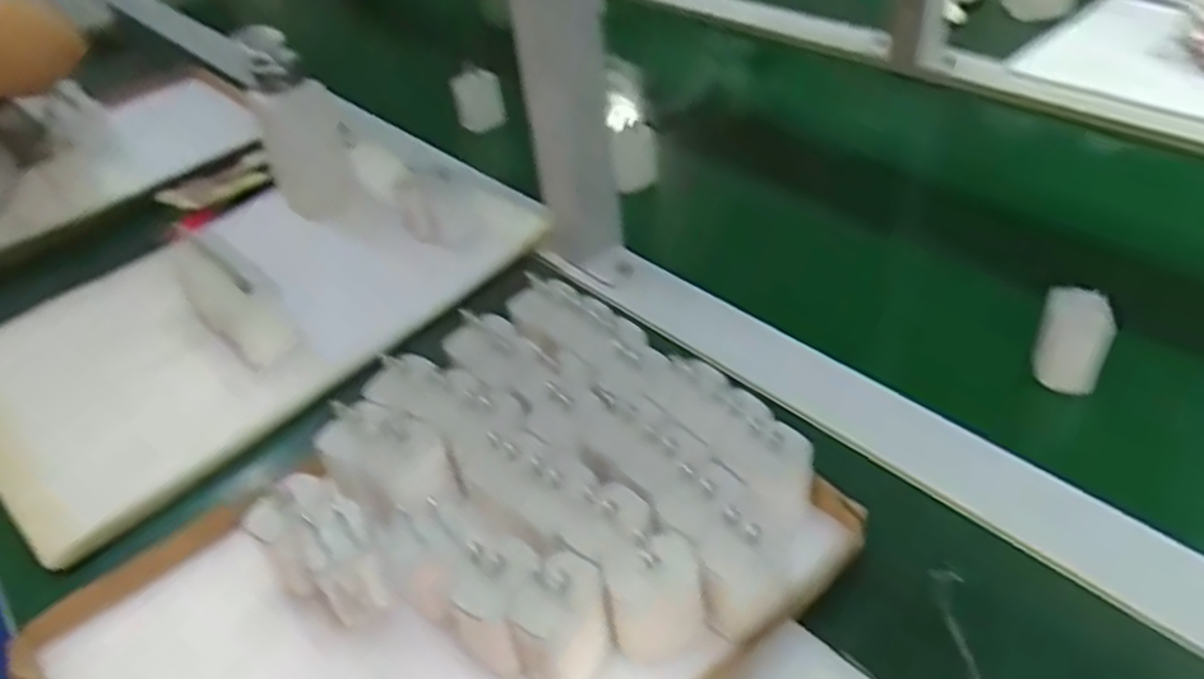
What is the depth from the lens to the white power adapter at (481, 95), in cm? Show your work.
Edge pixels: (468, 64), (486, 132)
Real size across the line of sight ≈ 7.2 cm
Size in pixels = √((486 − 468)² + (132 − 64)²) = 70 px
Focal length ≈ 850 px
Depth = focal length × real size / size in pixels = 850 × 7.2 / 70 = 87.4 cm
